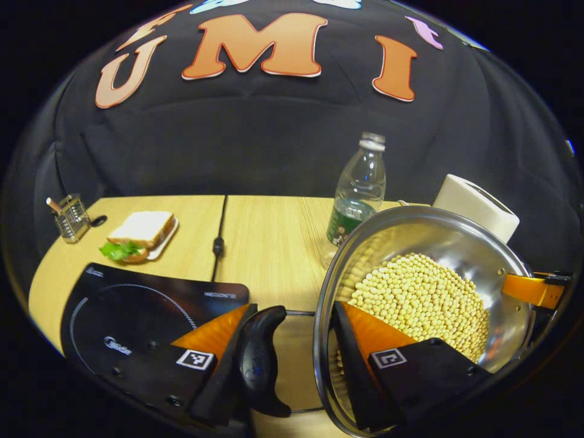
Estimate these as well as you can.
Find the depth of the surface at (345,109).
0.380 meters
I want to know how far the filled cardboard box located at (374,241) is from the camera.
Not in this picture
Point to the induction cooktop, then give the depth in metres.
(144,307), 0.160 meters
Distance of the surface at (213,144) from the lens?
0.422 meters
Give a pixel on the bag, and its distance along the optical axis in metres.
Not in frame
